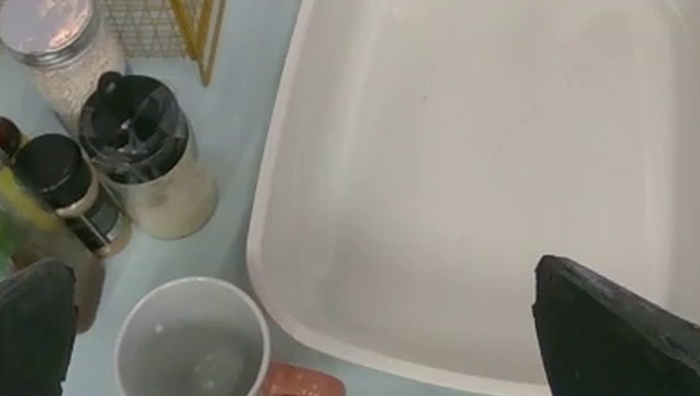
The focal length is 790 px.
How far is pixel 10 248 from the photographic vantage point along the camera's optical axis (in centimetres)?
40.6

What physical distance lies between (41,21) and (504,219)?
0.31m

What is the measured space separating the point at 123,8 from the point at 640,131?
0.40m

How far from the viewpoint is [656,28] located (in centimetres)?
58.3

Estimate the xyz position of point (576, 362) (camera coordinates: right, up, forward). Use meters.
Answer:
(0.036, -0.027, 0.130)

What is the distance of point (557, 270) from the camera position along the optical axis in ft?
0.46

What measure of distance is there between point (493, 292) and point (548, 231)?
5.6 cm

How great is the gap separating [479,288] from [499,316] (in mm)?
21

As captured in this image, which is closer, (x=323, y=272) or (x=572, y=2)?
(x=323, y=272)

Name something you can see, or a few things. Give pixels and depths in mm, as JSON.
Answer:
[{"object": "black-lidded shaker", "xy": [142, 149], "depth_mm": 442}]

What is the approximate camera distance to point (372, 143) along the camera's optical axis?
22.02 inches

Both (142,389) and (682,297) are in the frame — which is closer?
(142,389)

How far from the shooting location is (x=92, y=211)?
18.96 inches

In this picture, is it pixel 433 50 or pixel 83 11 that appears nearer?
pixel 83 11

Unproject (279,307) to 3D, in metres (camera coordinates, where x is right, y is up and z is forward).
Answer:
(-0.039, -0.059, 0.429)

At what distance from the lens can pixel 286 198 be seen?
0.48m

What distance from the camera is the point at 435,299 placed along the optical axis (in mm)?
508

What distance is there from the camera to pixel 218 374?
1.597ft
